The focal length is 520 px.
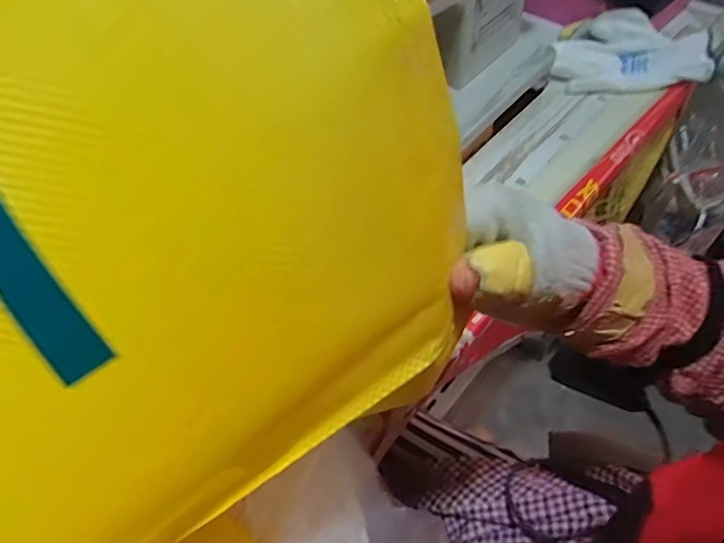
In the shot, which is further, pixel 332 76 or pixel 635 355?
pixel 332 76

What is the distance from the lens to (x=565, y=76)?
28.30 inches

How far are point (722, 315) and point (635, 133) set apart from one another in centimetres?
40.7

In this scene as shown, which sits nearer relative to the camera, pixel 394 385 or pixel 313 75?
pixel 394 385

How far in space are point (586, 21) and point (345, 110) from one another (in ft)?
1.789

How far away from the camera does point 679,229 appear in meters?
0.922

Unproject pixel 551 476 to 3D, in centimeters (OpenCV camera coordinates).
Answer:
(19.0, 20.5, 52.4)

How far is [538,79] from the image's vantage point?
0.718 metres

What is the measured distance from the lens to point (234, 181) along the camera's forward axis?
51.1cm

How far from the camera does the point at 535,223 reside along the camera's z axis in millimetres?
256

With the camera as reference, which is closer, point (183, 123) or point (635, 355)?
point (635, 355)

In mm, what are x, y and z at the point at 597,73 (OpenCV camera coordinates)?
(322, -270, 715)

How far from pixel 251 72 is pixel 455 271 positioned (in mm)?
309

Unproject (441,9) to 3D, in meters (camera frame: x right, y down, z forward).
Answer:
(0.084, -0.277, 0.554)

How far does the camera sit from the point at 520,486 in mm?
520

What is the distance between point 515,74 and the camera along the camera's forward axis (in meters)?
0.687

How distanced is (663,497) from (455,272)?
0.171 metres

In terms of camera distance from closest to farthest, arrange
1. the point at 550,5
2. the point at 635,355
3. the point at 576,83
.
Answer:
1. the point at 635,355
2. the point at 576,83
3. the point at 550,5

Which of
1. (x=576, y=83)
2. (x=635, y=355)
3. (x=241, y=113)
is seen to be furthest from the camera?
(x=576, y=83)

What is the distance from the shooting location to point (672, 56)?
0.714 metres

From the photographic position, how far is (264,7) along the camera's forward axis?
41.1 cm

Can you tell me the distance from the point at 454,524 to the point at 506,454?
0.097 meters

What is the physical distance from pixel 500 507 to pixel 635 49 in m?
0.621
